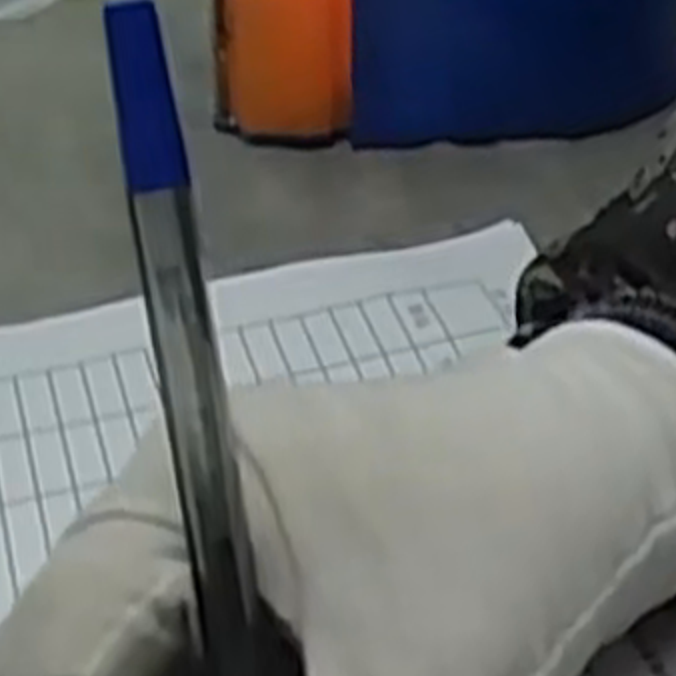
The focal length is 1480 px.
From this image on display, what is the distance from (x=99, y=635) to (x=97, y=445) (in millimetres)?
126

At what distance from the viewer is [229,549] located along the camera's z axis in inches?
7.86

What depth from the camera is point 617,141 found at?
41.0cm

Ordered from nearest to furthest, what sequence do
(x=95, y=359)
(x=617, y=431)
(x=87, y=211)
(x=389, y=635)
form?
(x=389, y=635) → (x=617, y=431) → (x=95, y=359) → (x=87, y=211)

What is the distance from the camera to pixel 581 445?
0.721 ft

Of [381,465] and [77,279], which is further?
[77,279]

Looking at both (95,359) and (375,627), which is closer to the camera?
(375,627)

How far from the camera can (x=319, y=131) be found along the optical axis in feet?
1.348

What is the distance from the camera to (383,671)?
0.637 feet

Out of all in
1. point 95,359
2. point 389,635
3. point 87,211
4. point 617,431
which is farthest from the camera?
point 87,211

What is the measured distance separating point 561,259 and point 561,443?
0.061 meters

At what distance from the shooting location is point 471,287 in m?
0.352

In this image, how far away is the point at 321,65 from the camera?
398mm

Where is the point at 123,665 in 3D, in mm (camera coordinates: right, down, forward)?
(-27, 42, 197)

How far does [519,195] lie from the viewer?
0.397 metres

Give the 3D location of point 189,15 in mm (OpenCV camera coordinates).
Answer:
(-46, -101, 459)

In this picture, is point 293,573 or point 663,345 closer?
point 293,573

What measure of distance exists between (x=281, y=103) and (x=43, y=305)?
0.093 metres

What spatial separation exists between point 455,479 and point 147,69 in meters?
0.073

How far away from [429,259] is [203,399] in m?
0.177

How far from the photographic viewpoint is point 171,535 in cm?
20.2

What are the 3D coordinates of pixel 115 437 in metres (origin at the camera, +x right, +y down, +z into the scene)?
(-0.047, 0.021, 0.321)

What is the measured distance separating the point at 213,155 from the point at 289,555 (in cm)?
22.1
